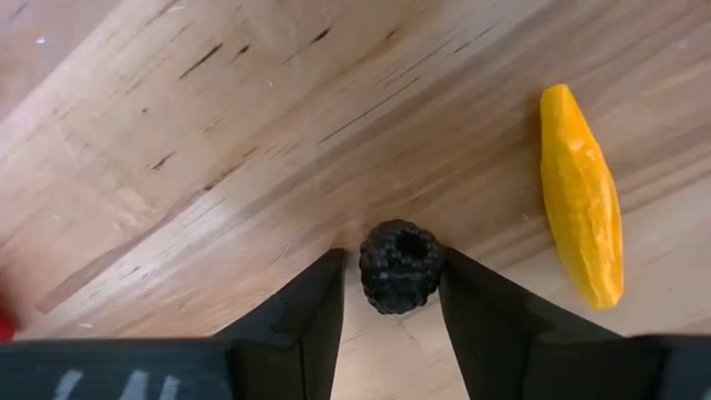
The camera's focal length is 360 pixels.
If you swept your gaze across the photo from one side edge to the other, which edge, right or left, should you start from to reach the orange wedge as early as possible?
Right
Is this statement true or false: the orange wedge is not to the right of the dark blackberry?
False
